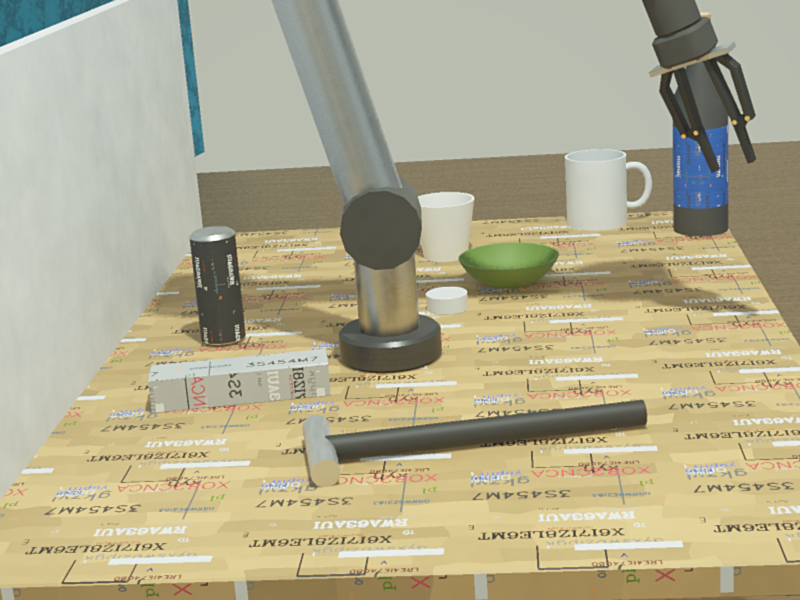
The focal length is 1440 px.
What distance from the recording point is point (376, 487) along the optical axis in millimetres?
1278

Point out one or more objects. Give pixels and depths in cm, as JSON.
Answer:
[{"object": "can", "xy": [217, 286], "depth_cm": 165.3}, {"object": "mug", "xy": [600, 189], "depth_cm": 204.4}]

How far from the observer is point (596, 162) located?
2.032 meters

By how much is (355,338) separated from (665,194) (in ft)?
13.136

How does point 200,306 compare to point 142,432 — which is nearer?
point 142,432

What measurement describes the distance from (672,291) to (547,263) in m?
0.158

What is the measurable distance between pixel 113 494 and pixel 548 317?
2.004ft

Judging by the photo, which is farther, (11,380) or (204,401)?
(204,401)

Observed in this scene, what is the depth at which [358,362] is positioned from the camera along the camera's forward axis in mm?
1560

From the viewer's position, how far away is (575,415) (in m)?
1.349

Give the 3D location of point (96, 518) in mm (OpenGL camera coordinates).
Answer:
(-266, -191, -1256)

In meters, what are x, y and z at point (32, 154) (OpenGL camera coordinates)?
(-0.368, 0.146, -1.437)

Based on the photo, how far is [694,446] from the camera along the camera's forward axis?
4.317ft

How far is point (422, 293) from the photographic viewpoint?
1.827 m

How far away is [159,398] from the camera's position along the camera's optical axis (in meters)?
1.485

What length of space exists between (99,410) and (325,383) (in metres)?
0.240

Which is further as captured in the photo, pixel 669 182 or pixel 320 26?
pixel 669 182

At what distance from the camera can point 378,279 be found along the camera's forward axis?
5.068 feet
